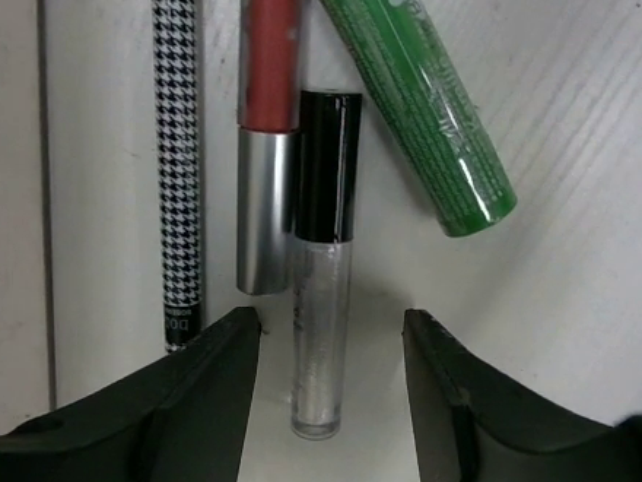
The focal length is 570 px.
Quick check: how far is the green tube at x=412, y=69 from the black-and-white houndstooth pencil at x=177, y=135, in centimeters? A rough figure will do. ~6 centimeters.
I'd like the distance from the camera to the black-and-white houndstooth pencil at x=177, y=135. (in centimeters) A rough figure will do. ~13 centimeters.
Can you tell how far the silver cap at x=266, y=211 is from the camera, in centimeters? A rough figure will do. ~14 centimeters.
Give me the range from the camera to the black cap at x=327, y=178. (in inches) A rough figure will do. ~5 inches.
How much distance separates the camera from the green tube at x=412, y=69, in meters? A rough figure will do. ~0.12 meters.
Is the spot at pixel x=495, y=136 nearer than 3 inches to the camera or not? No.
